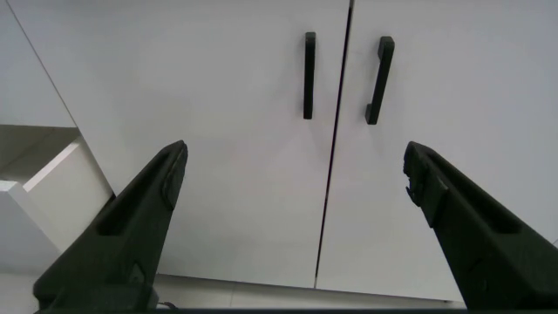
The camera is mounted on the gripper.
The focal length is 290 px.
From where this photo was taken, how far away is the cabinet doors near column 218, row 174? Looks like 49.3 centimetres.
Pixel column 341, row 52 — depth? About 34.9 centimetres from the camera.
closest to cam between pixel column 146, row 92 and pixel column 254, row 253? Pretty sure it's pixel column 146, row 92.
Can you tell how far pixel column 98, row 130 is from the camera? I'd say 44.4 centimetres.
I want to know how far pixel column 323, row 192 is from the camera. Looks like 50.9 centimetres.
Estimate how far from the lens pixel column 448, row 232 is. Around 9.7 centimetres.
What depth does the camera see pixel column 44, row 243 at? 42.1 centimetres or so.
